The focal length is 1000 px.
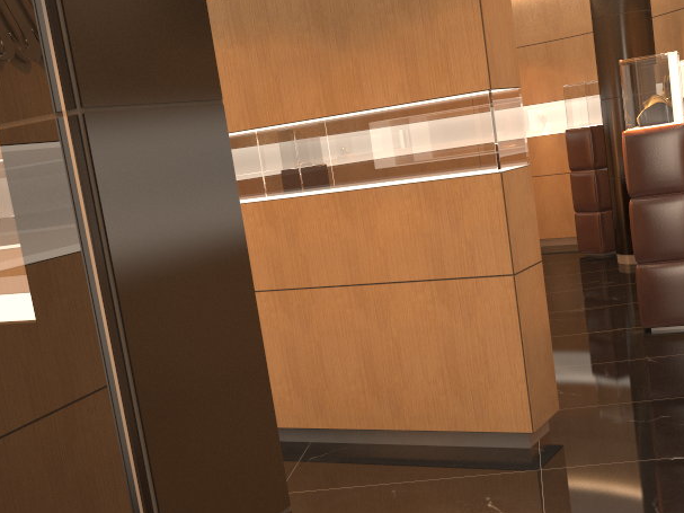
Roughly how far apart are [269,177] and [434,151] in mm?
1037

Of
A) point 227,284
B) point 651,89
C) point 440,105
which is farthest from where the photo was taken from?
point 651,89

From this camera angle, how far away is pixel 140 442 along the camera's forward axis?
5.91 feet

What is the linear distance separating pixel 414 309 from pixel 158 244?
3.54m

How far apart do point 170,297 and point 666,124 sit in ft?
19.5

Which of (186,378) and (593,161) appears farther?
(593,161)

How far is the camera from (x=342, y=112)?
5.34m

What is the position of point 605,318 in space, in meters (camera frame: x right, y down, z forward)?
(2.16, 0.51, 8.10)

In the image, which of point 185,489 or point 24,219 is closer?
point 24,219

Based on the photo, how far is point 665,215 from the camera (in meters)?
7.18

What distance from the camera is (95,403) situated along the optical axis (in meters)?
1.72

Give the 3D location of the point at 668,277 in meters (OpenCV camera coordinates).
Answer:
(2.39, 0.16, 7.24)

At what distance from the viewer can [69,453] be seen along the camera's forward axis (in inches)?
64.7

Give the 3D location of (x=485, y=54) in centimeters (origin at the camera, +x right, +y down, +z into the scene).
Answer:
(69, -97, 488)

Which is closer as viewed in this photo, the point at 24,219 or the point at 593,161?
the point at 24,219

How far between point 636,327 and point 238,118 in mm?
3672

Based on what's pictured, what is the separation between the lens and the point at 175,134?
1934 millimetres

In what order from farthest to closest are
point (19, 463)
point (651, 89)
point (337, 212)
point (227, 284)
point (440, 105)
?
point (651, 89)
point (337, 212)
point (440, 105)
point (227, 284)
point (19, 463)

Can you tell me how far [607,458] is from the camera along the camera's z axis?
483 cm

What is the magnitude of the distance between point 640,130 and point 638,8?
3641mm

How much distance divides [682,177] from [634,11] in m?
3.77

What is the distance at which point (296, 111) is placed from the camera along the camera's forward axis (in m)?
5.48

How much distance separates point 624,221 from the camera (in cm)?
1063
